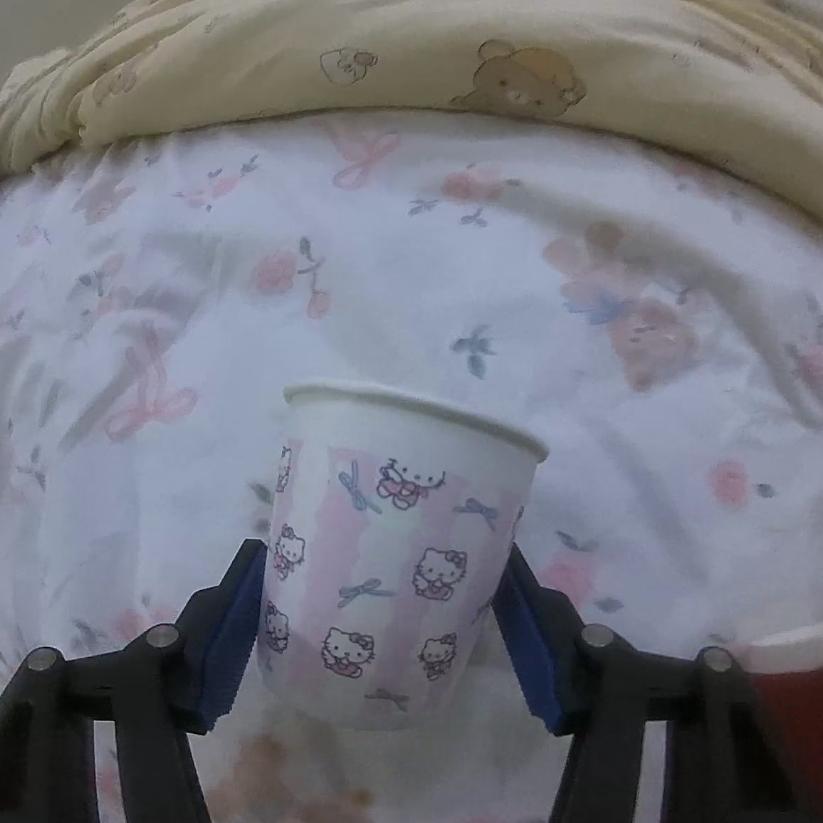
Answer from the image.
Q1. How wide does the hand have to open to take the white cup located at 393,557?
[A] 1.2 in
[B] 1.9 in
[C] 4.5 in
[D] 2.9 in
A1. B

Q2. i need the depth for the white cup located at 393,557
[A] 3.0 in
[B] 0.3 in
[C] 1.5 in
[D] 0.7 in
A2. A

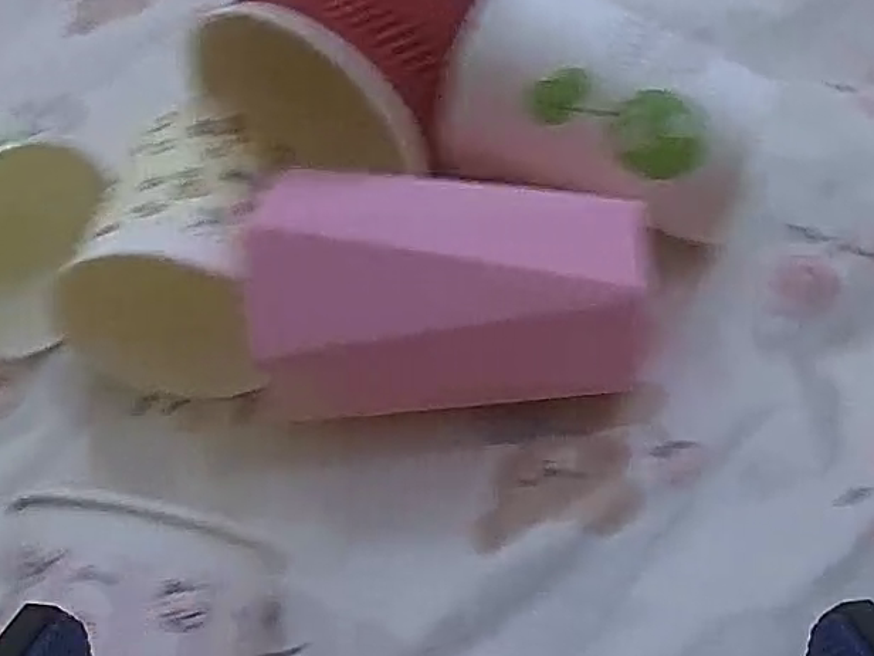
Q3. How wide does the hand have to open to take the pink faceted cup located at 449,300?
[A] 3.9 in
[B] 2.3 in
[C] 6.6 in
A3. B

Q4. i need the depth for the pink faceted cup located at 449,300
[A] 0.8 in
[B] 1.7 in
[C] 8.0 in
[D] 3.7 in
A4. C

